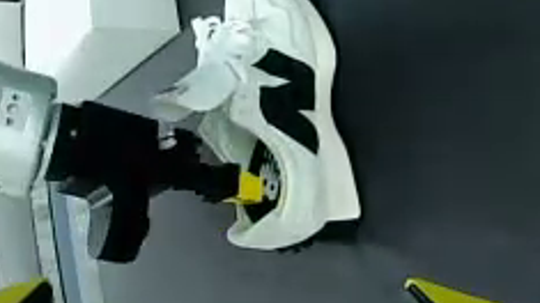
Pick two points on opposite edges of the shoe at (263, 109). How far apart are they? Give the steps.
True size ≈ 22.8 cm
Edges: (213, 19), (327, 221)
Apparent size = √((327 - 213)² + (221 - 19)²) = 232 px
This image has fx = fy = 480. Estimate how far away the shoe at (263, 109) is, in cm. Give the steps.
Depth = focal length × true size / apparent size = 480 × 22.8 / 232 = 47.2 cm
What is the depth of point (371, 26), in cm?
42.9
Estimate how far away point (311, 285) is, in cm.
49.3
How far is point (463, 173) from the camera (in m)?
0.355
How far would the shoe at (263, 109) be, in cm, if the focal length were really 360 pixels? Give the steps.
Depth = focal length × true size / apparent size = 360 × 22.8 / 232 = 35.4 cm
